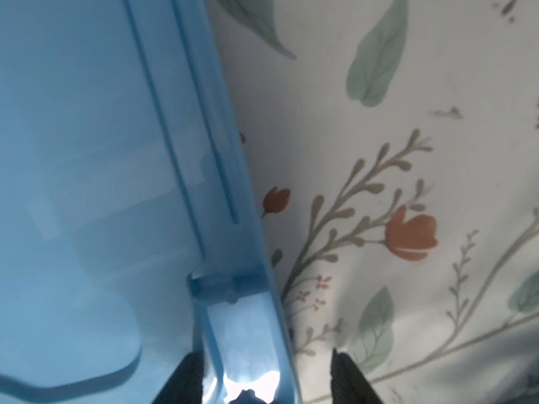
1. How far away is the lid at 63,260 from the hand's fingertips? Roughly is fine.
approximately 70 mm
